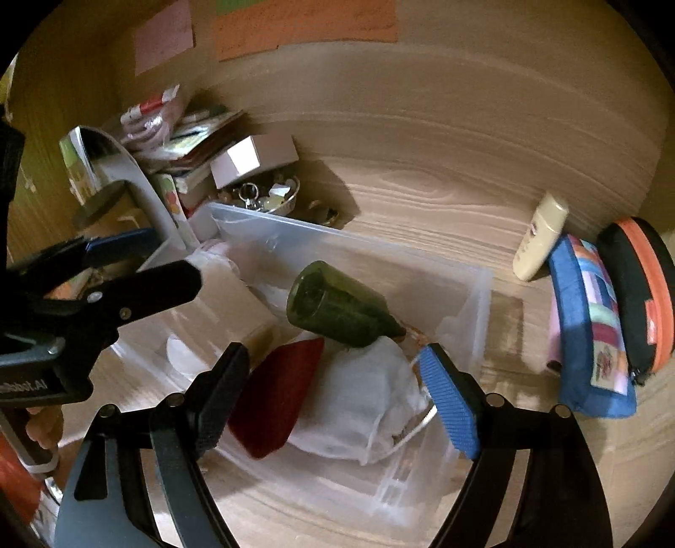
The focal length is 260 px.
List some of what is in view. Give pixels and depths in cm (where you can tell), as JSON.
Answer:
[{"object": "blue patterned pouch", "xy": [591, 333]}, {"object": "clear plastic bin", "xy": [476, 295]}, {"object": "dark green bottle", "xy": [337, 307], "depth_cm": 14.6}, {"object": "black-and-orange case", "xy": [637, 287]}, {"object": "white pouch", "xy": [363, 400], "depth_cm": 12.3}, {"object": "red pouch", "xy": [278, 396], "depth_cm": 11.7}]

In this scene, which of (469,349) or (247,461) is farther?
(247,461)

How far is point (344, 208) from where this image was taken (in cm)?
31.6

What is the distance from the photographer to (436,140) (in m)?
0.22

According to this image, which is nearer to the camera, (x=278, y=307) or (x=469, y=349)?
(x=469, y=349)

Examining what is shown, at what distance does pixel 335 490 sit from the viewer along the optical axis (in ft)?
0.45

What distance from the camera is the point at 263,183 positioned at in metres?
0.27

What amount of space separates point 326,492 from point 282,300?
0.568 ft

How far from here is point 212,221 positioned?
9.74 inches

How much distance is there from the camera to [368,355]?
14.6cm

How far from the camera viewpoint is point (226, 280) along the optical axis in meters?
0.15

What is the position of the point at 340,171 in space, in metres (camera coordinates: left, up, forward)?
(-0.008, 0.126, 0.283)

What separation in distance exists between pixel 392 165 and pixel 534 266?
18.9 centimetres

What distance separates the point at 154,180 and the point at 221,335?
228 millimetres

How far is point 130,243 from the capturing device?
13.4 centimetres

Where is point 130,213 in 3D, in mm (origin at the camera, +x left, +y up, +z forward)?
(231, 76, 223)

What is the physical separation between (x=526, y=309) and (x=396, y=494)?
0.21 m
